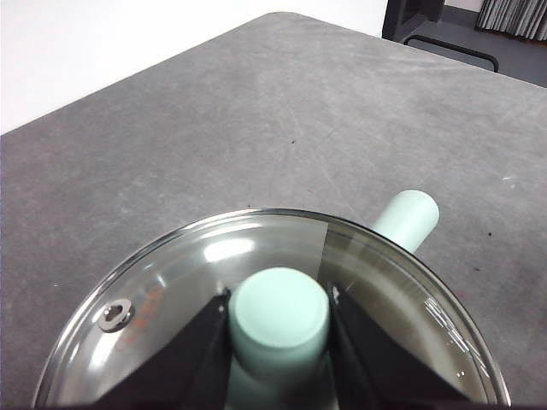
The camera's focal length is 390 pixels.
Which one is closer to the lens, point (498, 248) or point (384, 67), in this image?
point (498, 248)
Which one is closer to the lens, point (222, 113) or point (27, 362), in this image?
point (27, 362)
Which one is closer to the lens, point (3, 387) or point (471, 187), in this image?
point (3, 387)
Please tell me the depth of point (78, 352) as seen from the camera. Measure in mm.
145
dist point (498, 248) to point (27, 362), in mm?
414
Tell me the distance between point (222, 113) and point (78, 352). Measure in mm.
418
